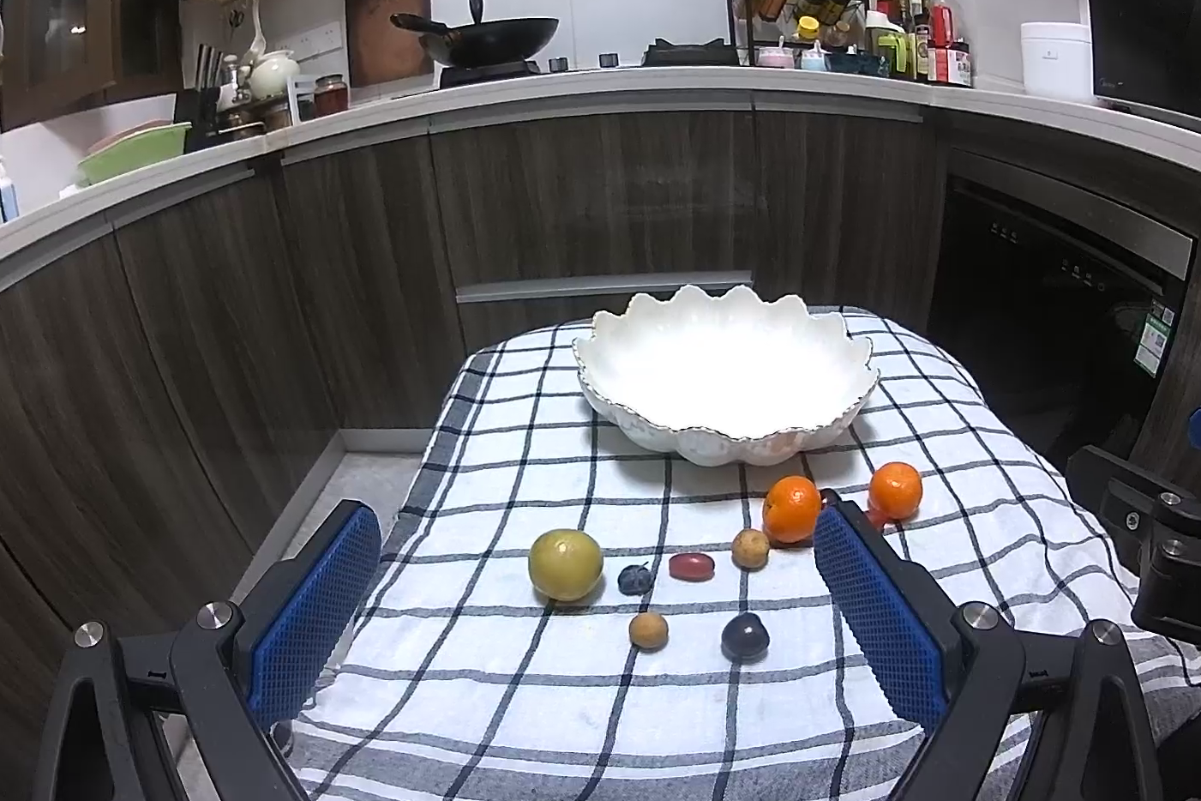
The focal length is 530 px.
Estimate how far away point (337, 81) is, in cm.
121.7
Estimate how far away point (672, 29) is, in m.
1.208
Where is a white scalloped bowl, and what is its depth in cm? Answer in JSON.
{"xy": [728, 372], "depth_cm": 54.3}
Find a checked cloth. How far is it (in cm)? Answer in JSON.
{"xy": [603, 715], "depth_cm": 23.4}
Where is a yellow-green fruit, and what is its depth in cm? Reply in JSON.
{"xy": [567, 565], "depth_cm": 29.4}
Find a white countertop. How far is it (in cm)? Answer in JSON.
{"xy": [603, 89], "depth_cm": 79.5}
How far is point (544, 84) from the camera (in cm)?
79.4
